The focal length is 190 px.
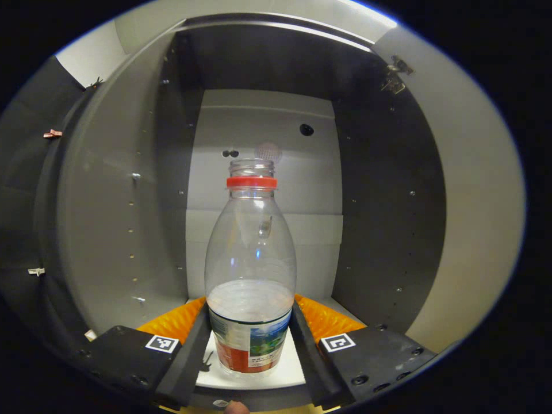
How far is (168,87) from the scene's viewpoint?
0.183 meters

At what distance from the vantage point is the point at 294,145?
414 millimetres

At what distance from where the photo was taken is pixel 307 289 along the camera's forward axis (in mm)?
398

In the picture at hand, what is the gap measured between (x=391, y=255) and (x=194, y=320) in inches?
11.15

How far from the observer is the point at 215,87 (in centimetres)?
37.6

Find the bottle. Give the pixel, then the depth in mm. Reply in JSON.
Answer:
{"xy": [251, 270], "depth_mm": 92}

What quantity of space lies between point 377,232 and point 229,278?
0.286 metres

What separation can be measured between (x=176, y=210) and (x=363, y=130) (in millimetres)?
411

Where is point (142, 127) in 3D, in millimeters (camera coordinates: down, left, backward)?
(-108, 149, -152)

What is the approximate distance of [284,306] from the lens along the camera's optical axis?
0.098 metres

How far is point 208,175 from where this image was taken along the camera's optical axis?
36.6cm

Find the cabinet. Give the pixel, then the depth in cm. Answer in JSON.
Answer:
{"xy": [111, 229], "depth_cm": 11.7}

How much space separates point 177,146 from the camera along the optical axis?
10.82 inches

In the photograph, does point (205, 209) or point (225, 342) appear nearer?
point (225, 342)

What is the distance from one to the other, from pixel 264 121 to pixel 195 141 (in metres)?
0.173

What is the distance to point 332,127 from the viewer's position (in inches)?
17.42

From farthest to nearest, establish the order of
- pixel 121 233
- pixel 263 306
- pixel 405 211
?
pixel 405 211 > pixel 121 233 > pixel 263 306

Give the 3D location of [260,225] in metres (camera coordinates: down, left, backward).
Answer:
(0.011, 0.008, -0.098)

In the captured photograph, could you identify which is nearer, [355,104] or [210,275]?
[210,275]
